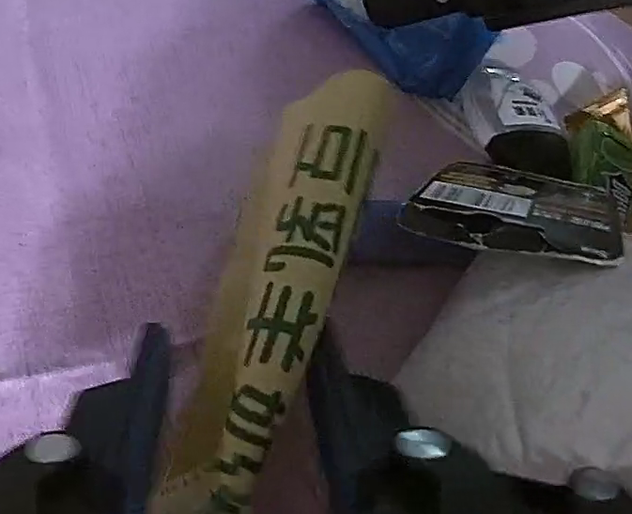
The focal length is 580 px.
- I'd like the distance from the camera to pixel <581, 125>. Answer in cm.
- 21.1 cm
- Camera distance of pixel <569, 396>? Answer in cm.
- 10.6 cm
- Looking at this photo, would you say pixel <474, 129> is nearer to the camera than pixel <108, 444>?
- no
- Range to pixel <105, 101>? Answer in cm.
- 16.2 cm
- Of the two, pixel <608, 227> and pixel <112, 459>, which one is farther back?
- pixel <608, 227>
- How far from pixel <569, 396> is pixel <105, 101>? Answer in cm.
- 14.8 cm
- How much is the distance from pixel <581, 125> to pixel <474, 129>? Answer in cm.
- 5.2 cm
